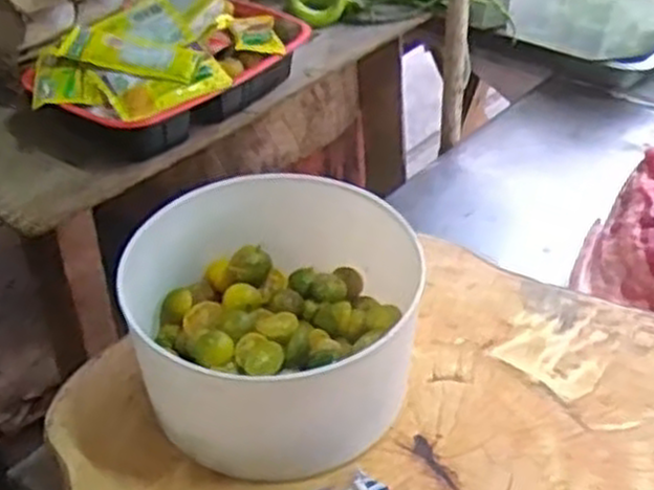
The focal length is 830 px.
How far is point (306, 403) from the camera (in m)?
0.447
